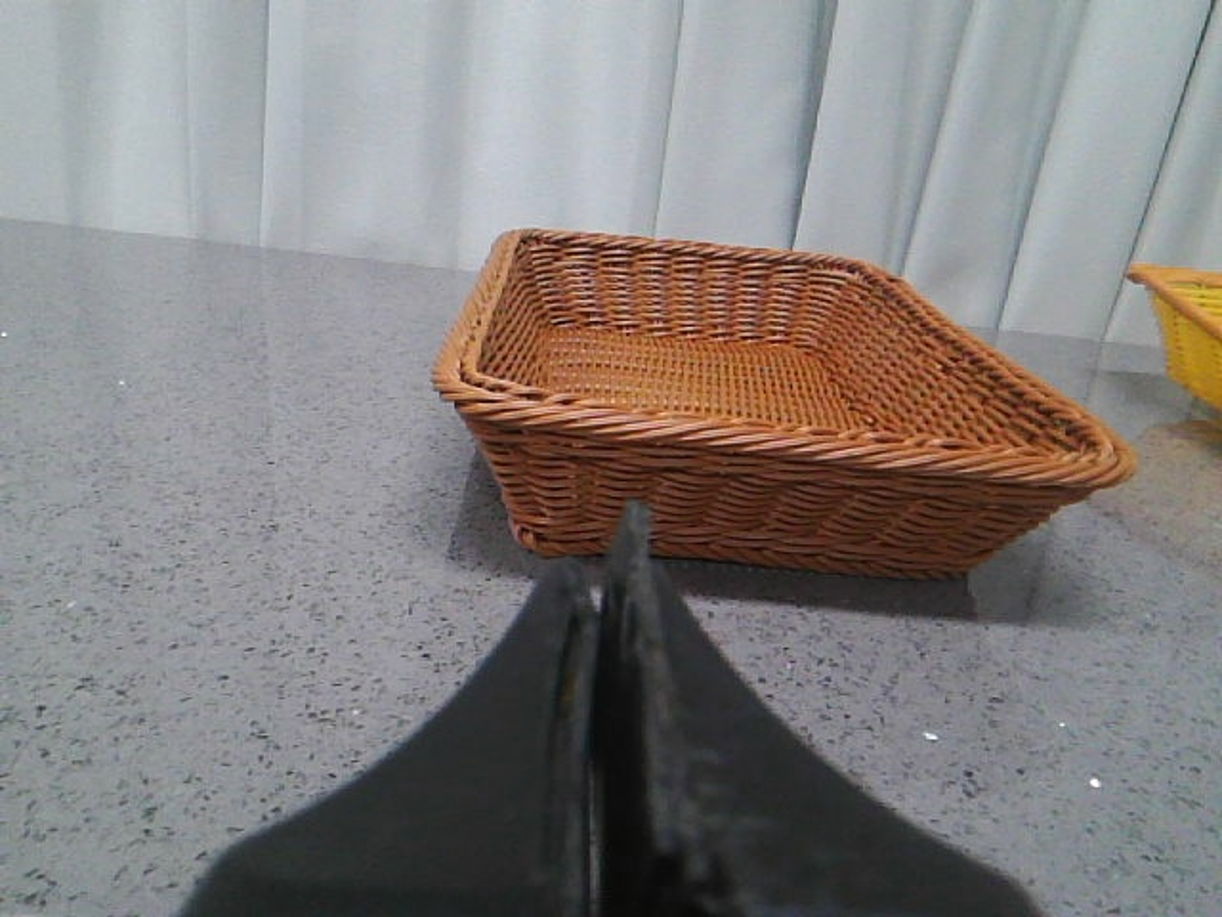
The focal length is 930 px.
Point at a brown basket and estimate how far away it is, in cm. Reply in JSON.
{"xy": [778, 453], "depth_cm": 29.2}
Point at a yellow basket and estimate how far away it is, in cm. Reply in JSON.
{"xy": [1190, 316], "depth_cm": 56.6}
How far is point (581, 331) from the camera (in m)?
0.594
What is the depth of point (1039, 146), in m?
0.770
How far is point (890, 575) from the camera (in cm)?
35.2
